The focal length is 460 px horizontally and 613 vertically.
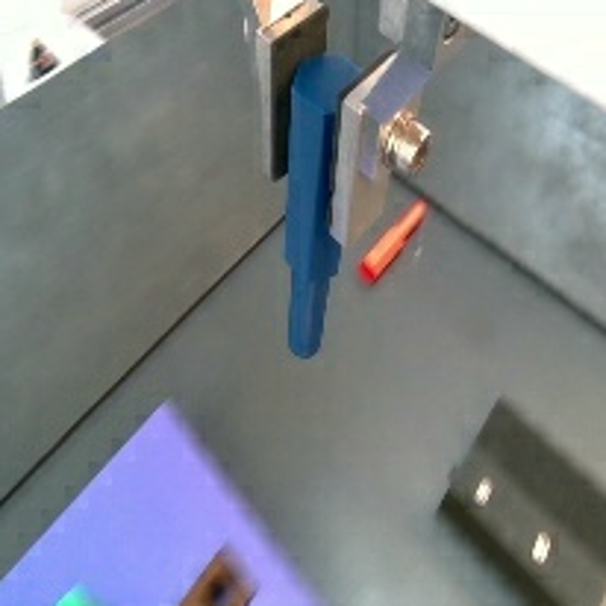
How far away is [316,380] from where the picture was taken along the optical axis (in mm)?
449

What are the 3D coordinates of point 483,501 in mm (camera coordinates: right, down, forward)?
(149, 123, 387)

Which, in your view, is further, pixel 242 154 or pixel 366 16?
pixel 366 16

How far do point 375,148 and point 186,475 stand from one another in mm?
288

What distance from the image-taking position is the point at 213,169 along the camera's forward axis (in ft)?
1.599

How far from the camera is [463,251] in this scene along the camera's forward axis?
52.6 cm

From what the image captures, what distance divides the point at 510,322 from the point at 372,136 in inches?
16.63

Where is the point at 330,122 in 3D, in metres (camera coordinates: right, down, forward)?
(0.008, -0.038, 0.127)

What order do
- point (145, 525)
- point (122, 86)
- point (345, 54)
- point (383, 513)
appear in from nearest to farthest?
point (145, 525)
point (383, 513)
point (122, 86)
point (345, 54)

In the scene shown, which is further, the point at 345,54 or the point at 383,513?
the point at 345,54

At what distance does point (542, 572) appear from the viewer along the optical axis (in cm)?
32.8

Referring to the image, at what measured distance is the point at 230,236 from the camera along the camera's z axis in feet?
1.647

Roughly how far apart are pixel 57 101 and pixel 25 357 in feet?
0.566

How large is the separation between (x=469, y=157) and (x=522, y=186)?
6.3cm

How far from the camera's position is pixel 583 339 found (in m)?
0.474

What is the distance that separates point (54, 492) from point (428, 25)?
420 mm

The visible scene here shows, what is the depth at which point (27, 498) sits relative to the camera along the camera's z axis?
15.45 inches

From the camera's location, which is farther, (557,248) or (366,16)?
(366,16)

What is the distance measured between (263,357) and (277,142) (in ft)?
1.073

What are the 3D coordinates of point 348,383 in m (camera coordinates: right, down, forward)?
(0.044, 0.058, 0.448)

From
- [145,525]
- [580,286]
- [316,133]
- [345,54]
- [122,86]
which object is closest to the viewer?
[316,133]

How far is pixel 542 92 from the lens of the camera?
0.495 meters

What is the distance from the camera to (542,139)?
496mm
